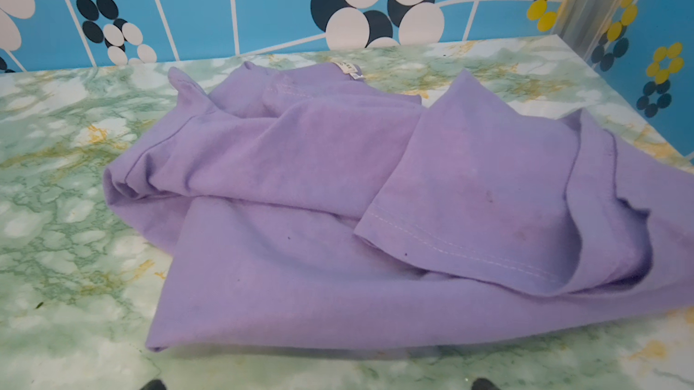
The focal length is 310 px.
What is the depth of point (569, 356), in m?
0.152
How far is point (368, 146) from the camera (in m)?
0.192
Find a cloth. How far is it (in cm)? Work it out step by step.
Position in the image: (328, 218)
Opposite edges: (419, 100), (419, 347)
Size in the image = 347 - 100 = 247 px
Actual size ≈ 13.8 cm
Distance = focal length * actual size / size in the image = 310 * 13.8 / 247 = 17.3 cm
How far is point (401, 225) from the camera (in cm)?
17.5
